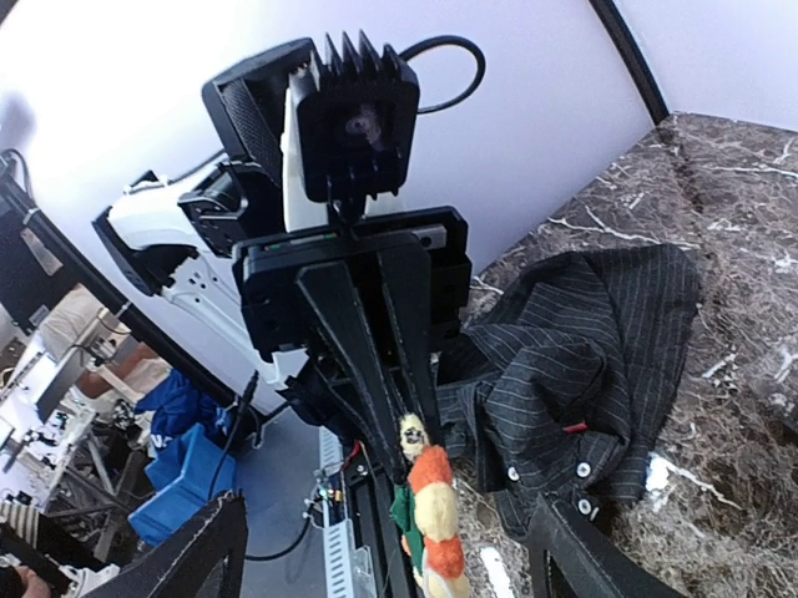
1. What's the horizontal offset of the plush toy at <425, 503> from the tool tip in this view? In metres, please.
0.010 m to the right
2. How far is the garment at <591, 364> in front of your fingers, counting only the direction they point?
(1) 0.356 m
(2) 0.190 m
2
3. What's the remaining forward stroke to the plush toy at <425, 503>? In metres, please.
0.011 m
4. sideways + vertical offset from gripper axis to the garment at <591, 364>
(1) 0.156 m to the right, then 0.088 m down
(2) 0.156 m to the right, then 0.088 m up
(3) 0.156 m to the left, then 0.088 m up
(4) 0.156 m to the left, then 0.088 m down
1
